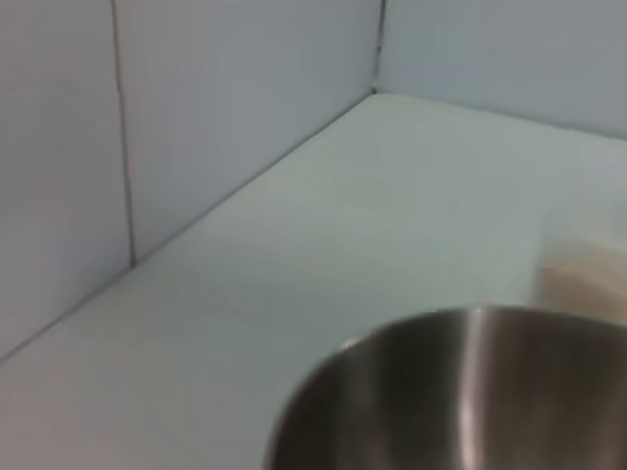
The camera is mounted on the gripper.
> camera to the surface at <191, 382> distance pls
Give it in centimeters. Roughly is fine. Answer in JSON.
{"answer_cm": 48}
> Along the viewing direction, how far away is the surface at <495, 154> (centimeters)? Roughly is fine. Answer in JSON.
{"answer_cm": 75}
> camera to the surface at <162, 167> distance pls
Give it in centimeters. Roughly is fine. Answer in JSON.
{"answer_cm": 57}
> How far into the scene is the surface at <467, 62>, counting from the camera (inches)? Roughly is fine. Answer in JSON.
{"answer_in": 32}
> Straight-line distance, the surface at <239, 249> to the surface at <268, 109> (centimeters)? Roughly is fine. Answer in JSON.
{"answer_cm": 14}
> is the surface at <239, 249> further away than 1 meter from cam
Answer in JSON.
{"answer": false}
